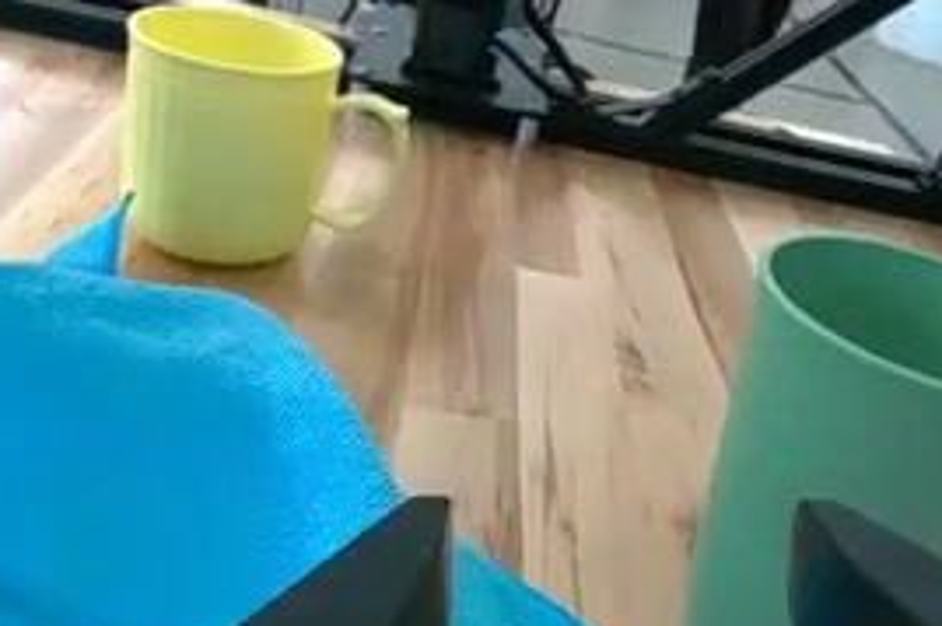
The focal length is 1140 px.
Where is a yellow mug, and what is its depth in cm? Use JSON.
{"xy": [229, 71], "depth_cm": 43.1}
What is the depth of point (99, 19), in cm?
70.1
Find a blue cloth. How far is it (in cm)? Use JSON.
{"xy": [82, 470], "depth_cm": 29.2}
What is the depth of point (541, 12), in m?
0.738
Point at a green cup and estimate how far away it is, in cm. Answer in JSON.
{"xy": [922, 386], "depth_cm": 24.0}
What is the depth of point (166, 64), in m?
0.433
